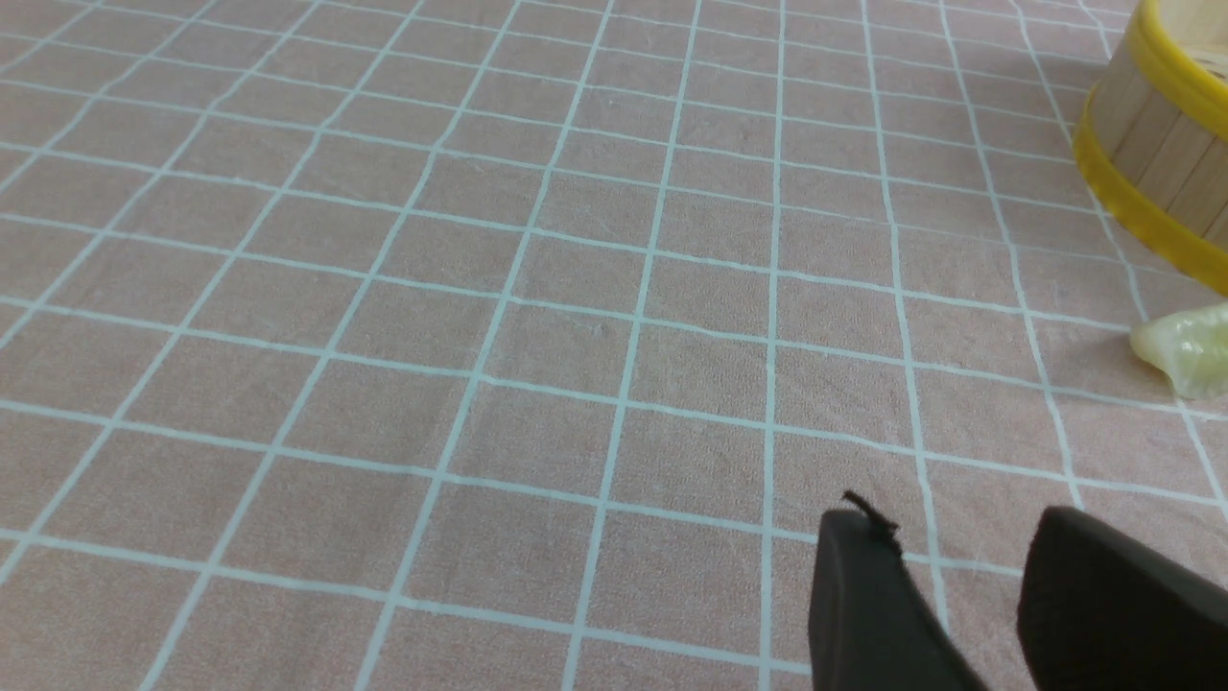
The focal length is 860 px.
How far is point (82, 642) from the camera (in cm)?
20.9
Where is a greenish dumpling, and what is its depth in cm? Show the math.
Pixel: (1184, 346)
Edges: (1176, 313), (1196, 399)
Size in the image = sqrt((1196 - 1176)^2 + (399 - 313)^2) = 88 px
Real size ≈ 3.3 cm
Distance = focal length * real size / size in the image = 860 * 3.3 / 88 = 32.2 cm
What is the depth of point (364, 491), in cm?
24.8
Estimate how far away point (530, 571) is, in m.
0.24
